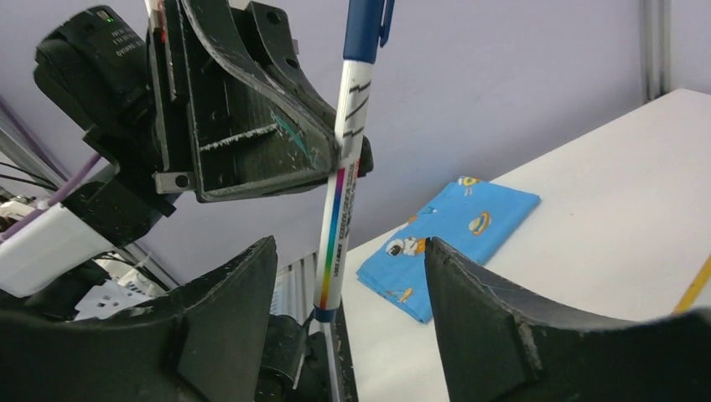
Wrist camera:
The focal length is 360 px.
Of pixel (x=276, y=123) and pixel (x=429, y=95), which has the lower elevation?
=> pixel (x=429, y=95)
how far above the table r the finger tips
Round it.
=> about 34 centimeters
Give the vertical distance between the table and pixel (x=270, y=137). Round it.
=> about 39 centimeters
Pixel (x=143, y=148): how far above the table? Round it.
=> about 39 centimeters
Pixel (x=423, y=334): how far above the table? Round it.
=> about 0 centimeters
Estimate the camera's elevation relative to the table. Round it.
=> about 42 centimeters
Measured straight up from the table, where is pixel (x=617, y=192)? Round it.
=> about 0 centimeters
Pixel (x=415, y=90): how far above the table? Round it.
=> about 21 centimeters
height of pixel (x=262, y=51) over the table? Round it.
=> about 41 centimeters
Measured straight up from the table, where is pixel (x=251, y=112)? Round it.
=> about 40 centimeters
